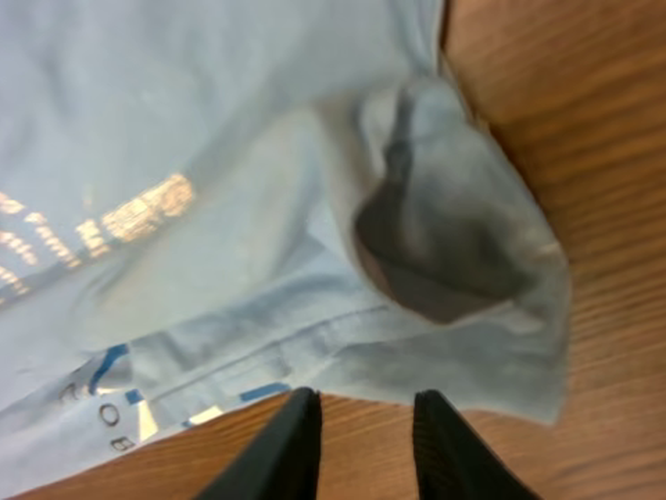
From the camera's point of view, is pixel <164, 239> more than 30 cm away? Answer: No
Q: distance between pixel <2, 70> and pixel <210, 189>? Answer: 10.9 cm
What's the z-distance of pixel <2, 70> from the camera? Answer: 20.8 cm
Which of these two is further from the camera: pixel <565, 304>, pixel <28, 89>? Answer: Pixel <28, 89>
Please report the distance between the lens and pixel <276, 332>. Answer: 19.6 cm
